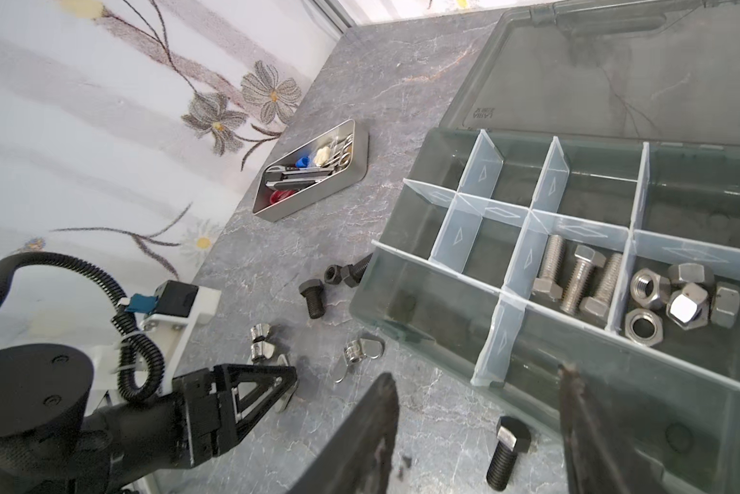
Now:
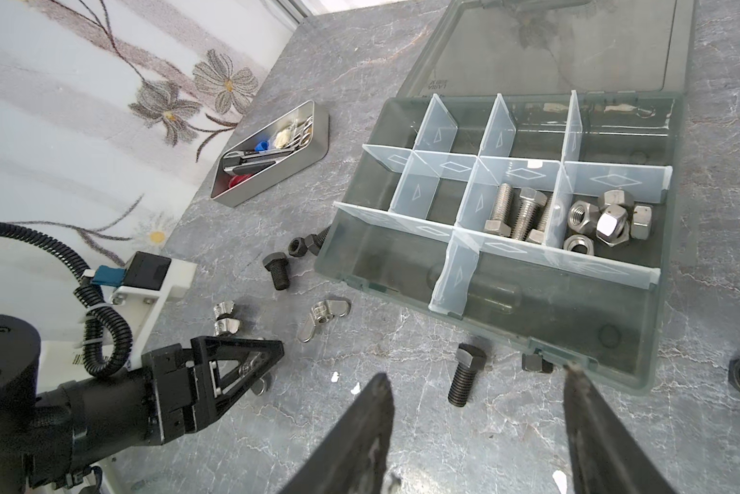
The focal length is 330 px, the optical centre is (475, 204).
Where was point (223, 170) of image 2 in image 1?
[265, 184]
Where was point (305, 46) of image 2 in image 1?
[348, 58]
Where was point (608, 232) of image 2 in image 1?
[684, 318]
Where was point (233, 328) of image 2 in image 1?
[268, 353]
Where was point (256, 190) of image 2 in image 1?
[295, 207]
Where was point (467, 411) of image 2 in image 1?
out of view
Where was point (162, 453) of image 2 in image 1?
[197, 471]
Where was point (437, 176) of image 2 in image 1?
[480, 215]
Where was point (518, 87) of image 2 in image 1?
[573, 121]
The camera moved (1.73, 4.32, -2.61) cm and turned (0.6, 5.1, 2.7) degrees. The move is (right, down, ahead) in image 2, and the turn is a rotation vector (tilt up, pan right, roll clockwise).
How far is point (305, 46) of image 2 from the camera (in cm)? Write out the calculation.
In image 1: (348, 58)
Lens distortion: small, but non-square pixels can throw off triangulation
Estimated depth ≈ 63.3 cm
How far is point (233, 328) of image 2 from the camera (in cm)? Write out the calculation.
In image 1: (268, 353)
Lens distortion: small, but non-square pixels can throw off triangulation
Estimated depth ≈ 39.1 cm
